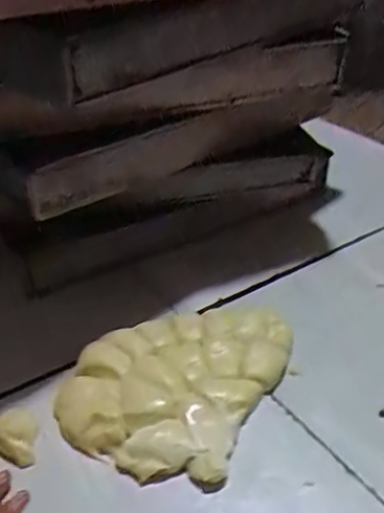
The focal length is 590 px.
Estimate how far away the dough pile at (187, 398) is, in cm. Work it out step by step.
Endpoints: (57, 391), (273, 389)
True size ~ 20.2 cm
Apparent size = sqrt((273 - 57)**2 + (391 - 389)**2) = 216 px
Depth = focal length * true size / apparent size = 590 * 20.2 / 216 = 55.2 cm
